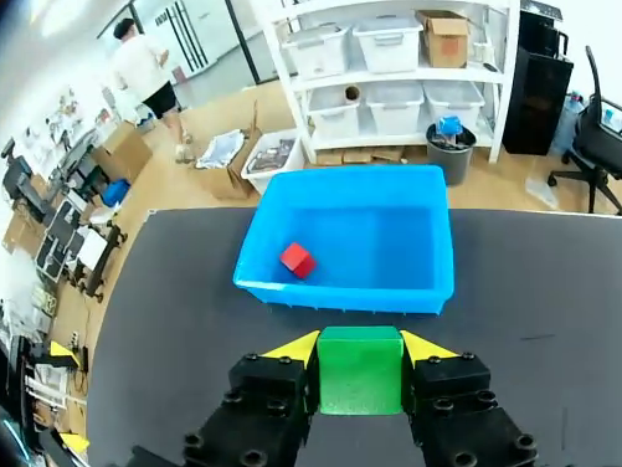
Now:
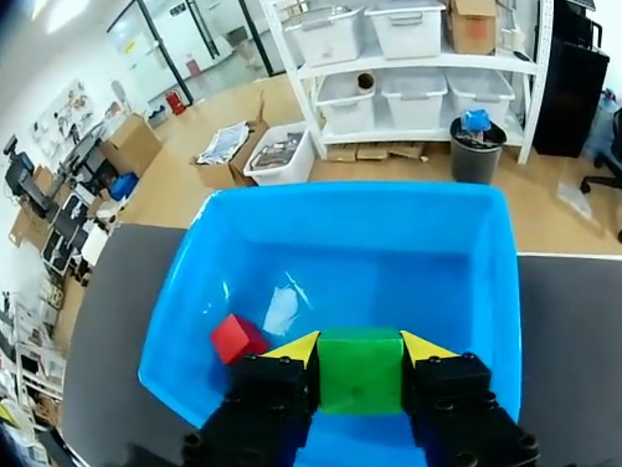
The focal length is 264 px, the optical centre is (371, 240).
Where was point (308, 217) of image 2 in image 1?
[342, 188]
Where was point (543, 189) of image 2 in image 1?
[512, 184]
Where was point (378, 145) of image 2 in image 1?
[362, 150]
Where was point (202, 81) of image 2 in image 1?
[188, 89]
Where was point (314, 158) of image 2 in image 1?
[304, 162]
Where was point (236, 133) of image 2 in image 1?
[232, 140]
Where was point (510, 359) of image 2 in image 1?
[450, 232]
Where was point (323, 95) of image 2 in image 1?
[313, 105]
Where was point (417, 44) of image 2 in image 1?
[398, 60]
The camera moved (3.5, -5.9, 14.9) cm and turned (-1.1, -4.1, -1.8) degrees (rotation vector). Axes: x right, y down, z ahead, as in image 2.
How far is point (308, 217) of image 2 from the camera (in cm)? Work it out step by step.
Match in image 1: (342, 188)
Lens distortion: small
Without the rotation = (342, 188) rotated by (1.1, 4.1, 1.8) degrees = (363, 182)
Shift in x = 363 - 308 = 55 px
Pixels from centre = 363 - 371 = -8 px
Depth = (focal length * move right - pixels from centre * move ahead) / shift = (264 * 3.5 - (-8) * 14.9) / 55 = (924 - (-119.2)) / 55 = 1043.2 / 55 = 19.0 cm
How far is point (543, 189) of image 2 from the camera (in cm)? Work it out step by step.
Match in image 1: (512, 184)
Lens distortion: too large to triangulate
Estimated depth: about 106.3 cm
